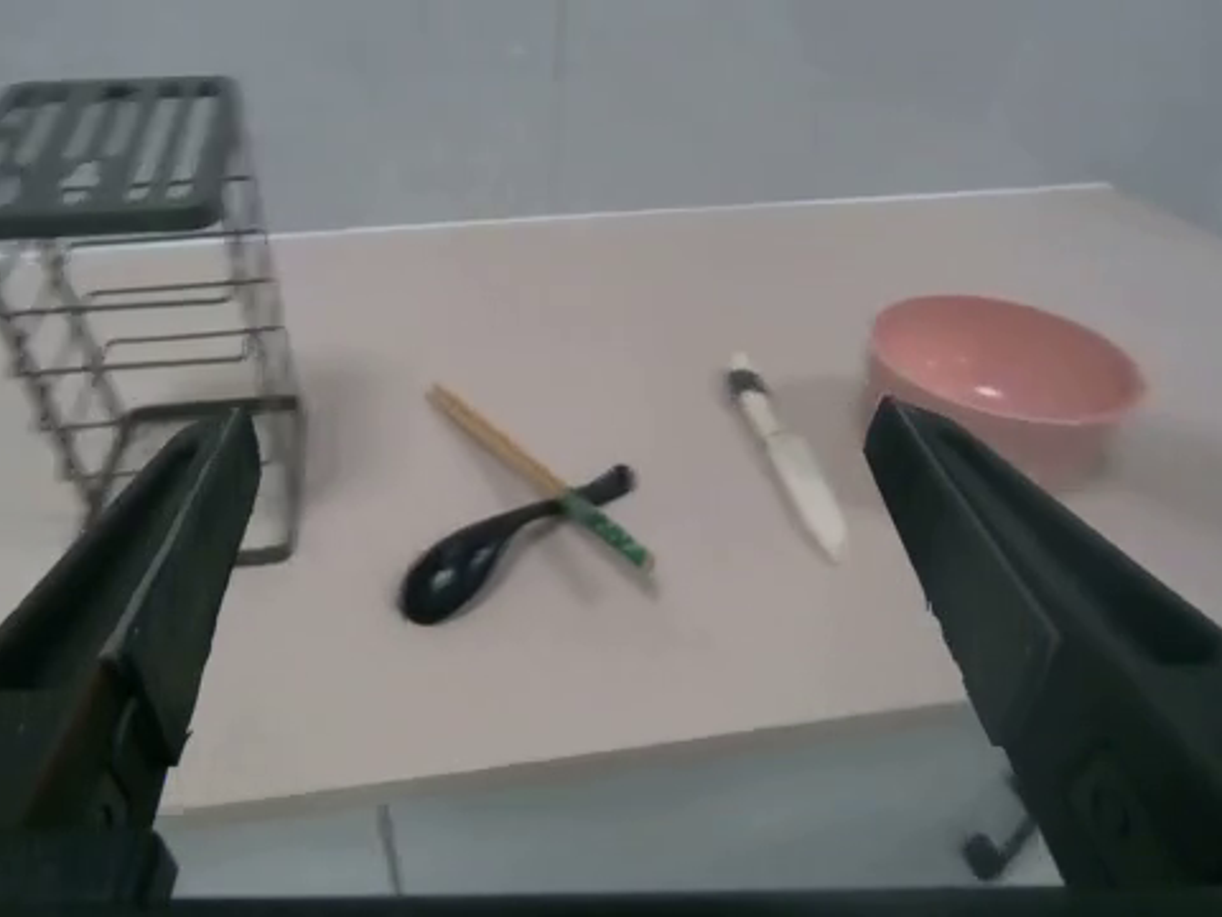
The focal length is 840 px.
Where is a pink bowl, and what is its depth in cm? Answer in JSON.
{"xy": [981, 357], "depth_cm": 55.5}
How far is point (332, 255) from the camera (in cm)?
76.1
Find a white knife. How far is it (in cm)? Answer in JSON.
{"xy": [790, 454], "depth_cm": 51.9}
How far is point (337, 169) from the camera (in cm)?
76.9
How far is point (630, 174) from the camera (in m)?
0.828
